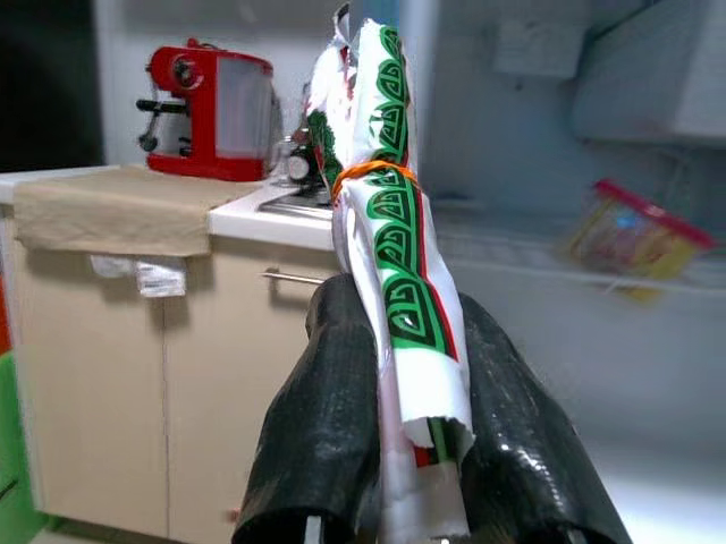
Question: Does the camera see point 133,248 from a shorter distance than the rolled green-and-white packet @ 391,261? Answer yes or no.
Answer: No

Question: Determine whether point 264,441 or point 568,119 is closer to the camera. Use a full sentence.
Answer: Looking at point 264,441 and point 568,119, what sits nearer the lens is point 264,441.

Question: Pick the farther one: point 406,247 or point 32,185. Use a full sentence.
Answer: In terms of distance to the camera, between point 406,247 and point 32,185 the larger belongs to point 32,185.

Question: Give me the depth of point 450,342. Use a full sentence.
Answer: In this image, the depth of point 450,342 is roughly 0.064 metres.

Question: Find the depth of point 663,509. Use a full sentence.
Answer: Measured from the camera, point 663,509 is 0.339 metres away.

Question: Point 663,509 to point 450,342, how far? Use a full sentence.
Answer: Measured in 3D, the distance from point 663,509 to point 450,342 is 0.388 metres.

